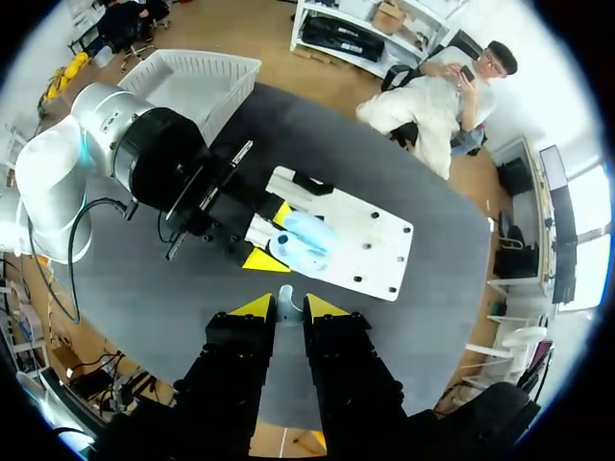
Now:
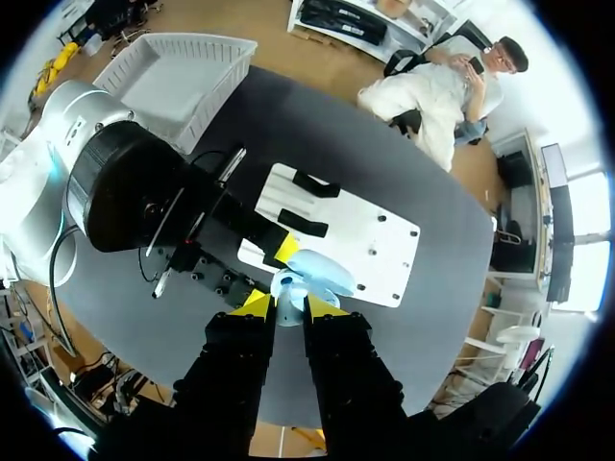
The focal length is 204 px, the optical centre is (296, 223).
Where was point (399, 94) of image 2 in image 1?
[395, 107]
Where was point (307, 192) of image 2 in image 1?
[306, 190]
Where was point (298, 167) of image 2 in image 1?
[297, 169]
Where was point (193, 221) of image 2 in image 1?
[209, 192]
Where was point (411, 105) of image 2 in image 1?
[408, 118]
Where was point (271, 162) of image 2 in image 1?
[273, 165]
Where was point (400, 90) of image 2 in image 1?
[396, 103]
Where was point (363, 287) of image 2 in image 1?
[360, 279]
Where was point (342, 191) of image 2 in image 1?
[336, 189]
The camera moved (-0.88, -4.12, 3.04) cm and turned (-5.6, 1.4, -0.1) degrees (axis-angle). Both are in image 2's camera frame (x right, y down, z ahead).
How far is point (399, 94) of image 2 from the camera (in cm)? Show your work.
Match in image 1: (395, 107)
Lens distortion: too large to triangulate
Estimated depth ~ 72.2 cm
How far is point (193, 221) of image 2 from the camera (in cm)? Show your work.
Match in image 1: (209, 192)
Lens distortion: too large to triangulate
Estimated depth ~ 12.8 cm
